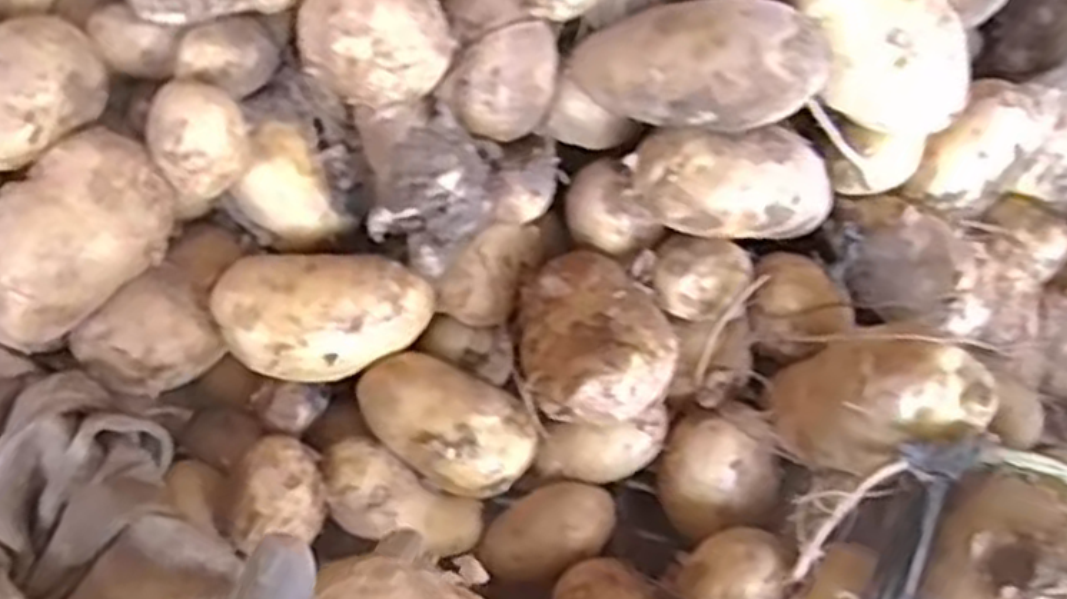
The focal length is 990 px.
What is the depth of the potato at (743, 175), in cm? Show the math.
Opposite edges: (632, 185), (830, 179)
Real span ≈ 9.4 cm
Span in the image = √((830 − 632)² + (185 − 179)²) = 198 px
Depth = focal length × real span ÷ span in the image = 990 × 9.4 ÷ 198 = 47.0 cm
